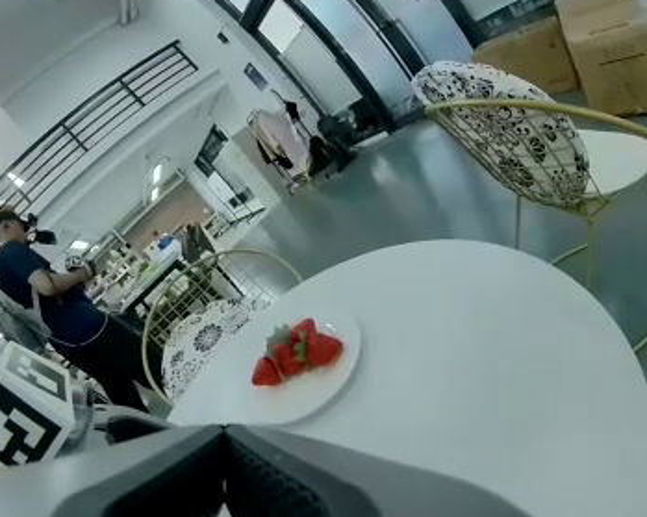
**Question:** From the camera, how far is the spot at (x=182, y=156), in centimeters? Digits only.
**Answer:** 486

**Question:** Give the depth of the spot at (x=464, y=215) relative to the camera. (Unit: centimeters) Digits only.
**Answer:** 188

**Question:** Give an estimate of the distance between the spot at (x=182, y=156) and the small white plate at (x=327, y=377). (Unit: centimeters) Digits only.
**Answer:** 572

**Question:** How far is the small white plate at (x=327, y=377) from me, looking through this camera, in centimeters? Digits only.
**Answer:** 25

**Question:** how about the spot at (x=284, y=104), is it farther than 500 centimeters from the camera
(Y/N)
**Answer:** N

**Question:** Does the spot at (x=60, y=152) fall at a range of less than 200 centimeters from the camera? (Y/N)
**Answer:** N

